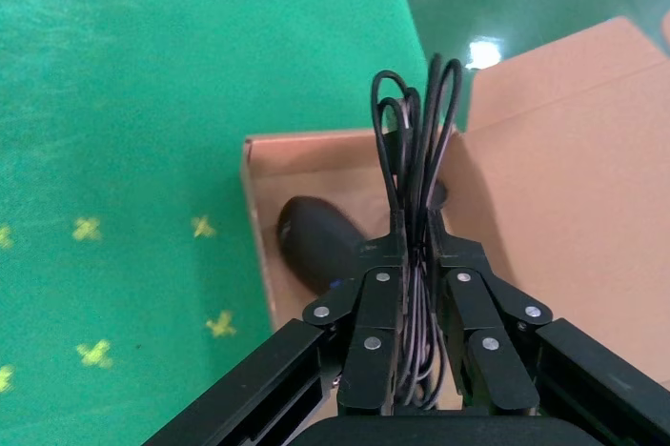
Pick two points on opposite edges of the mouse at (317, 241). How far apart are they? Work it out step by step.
Actual size ≈ 5.8 cm
Endpoints: (290, 269), (345, 214)
Size in the image = √((345 − 290)² + (269 − 214)²) = 78 px
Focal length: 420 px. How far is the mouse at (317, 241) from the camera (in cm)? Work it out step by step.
Depth = focal length × actual size ÷ size in the image = 420 × 5.8 ÷ 78 = 31.2 cm
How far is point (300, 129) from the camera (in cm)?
37.5
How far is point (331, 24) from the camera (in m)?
0.442
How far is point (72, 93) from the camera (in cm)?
29.8
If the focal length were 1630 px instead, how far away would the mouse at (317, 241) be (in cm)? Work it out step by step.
Depth = focal length × actual size ÷ size in the image = 1630 × 5.8 ÷ 78 = 121.2 cm
